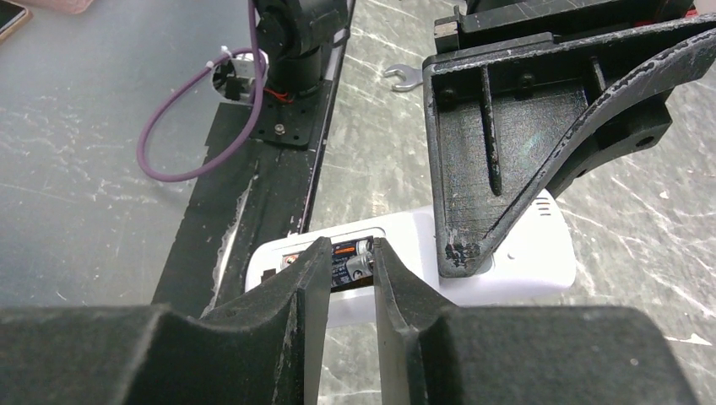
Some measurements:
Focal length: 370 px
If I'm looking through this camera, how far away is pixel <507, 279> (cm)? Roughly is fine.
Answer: 13
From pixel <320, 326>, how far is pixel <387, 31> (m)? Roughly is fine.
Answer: 0.52
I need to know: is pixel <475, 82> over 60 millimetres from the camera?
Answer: yes
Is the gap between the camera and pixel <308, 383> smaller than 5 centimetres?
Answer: no
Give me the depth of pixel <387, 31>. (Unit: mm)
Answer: 545
